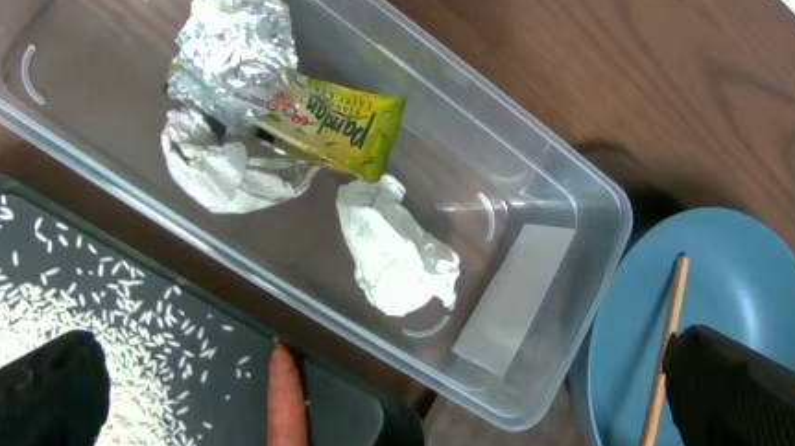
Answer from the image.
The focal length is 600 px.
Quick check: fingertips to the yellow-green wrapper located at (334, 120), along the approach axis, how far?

225 mm

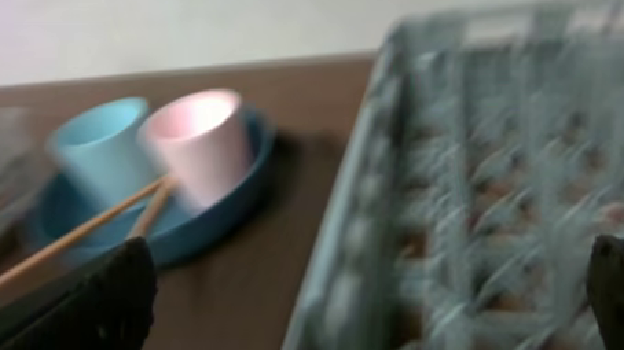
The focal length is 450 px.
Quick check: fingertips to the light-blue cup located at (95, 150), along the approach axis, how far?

233 mm

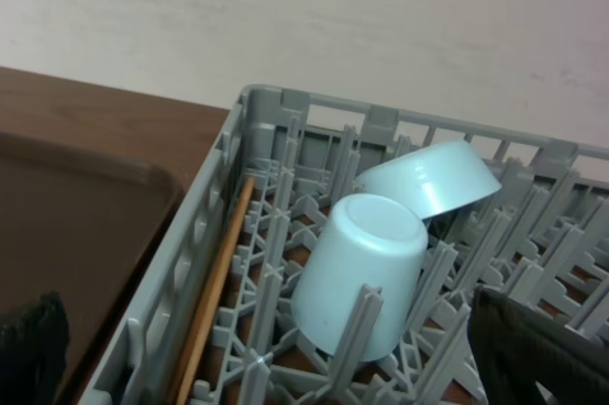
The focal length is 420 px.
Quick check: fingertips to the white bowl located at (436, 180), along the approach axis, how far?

199 mm

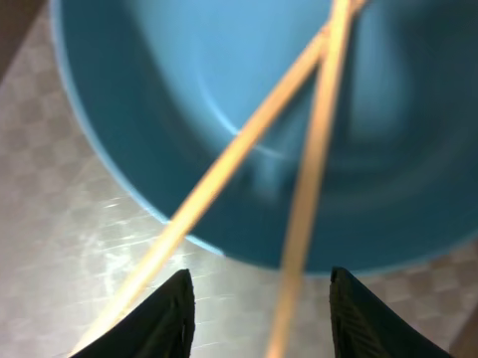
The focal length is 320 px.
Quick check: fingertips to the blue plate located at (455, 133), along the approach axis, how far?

70 mm

